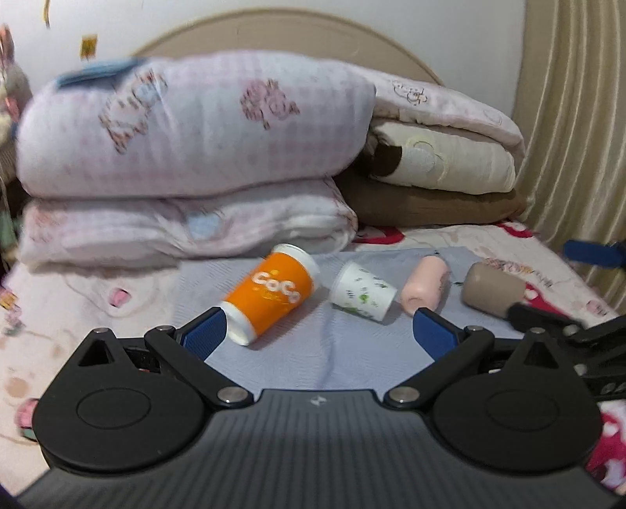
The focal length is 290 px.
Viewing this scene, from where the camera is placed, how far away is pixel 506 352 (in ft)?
0.259

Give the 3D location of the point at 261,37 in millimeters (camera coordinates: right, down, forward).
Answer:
(-176, -638, 741)

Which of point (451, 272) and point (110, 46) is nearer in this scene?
point (451, 272)

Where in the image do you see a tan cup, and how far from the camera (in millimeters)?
(490,289), 409 millimeters

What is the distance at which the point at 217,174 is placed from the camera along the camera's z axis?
41.0 centimetres

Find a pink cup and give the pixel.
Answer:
(424,285)

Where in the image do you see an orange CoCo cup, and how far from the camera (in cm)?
(270, 292), 34.7 cm

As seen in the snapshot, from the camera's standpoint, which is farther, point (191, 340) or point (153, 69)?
point (153, 69)

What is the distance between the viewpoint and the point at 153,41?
64.3 centimetres

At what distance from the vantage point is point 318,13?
2.405 feet

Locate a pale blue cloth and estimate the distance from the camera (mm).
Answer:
(333, 352), 348 mm

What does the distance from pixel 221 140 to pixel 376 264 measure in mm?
339

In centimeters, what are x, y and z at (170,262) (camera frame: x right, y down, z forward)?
(-25.1, 3.5, 45.4)

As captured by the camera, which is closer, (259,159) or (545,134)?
(259,159)

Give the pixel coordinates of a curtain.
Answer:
[578,117]

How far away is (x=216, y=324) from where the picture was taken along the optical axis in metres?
0.123

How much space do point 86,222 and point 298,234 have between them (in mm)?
360

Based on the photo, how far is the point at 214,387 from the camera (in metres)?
0.063

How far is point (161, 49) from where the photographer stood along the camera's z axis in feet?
2.185

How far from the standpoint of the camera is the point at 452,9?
838 millimetres

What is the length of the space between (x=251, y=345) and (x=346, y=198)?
0.395 m

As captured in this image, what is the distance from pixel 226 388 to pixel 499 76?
5.139ft
